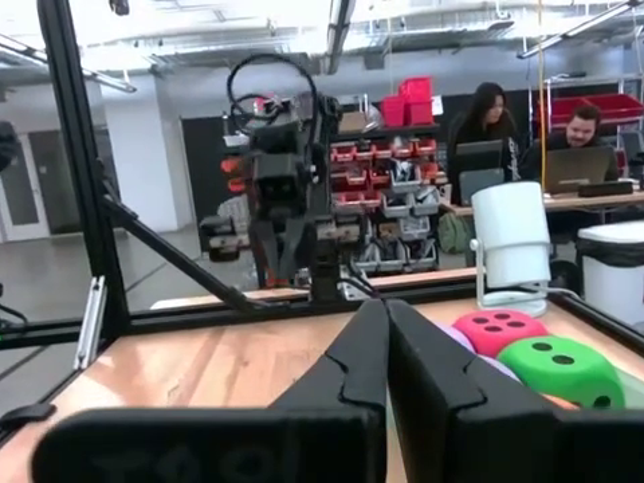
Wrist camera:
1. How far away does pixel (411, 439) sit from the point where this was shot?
7.9 cm
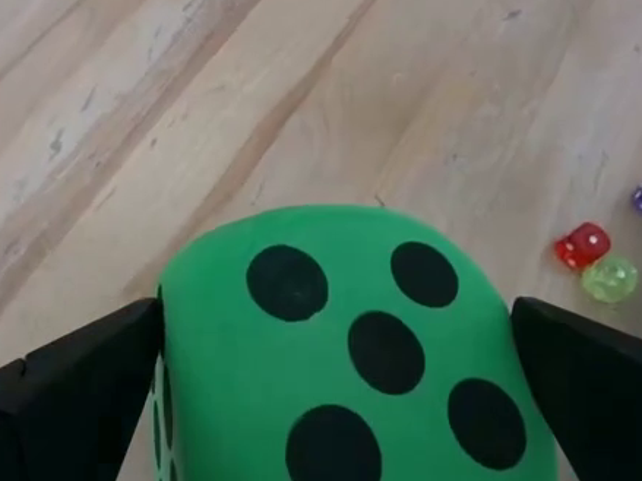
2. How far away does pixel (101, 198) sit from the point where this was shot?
15.7 cm
